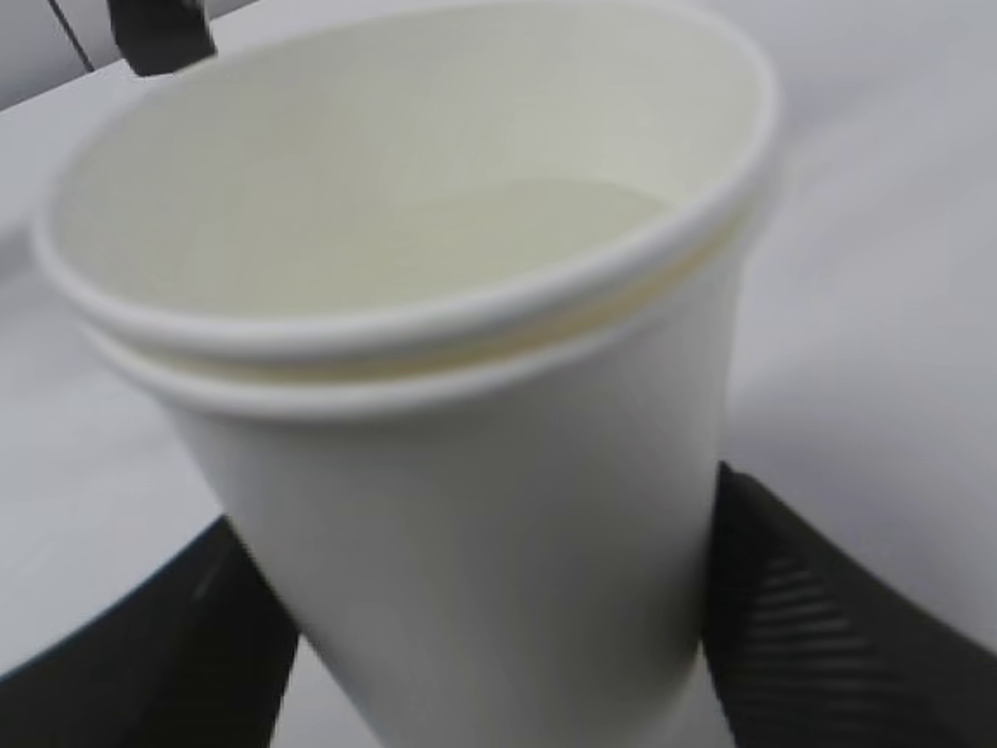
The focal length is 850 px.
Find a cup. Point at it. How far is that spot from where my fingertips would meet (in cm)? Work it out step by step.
Where the fingertips would meet: pixel (501, 524), depth ≈ 12.1 cm
Cup: pixel (454, 433), depth ≈ 6.5 cm
Ahead = object depth − fingertip depth = 6.5 − 12.1 = -5.6 cm
Right of the fingertips ≈ -0.3 cm
Down from the fingertips ≈ -1.9 cm
Straight-line distance = √(ahead² + right² + down²) = √((-5.6)² + (-0.3)² + (-1.9)²) = 5.9 cm
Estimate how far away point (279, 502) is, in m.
0.07
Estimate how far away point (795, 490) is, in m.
0.18
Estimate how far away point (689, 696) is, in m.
0.16
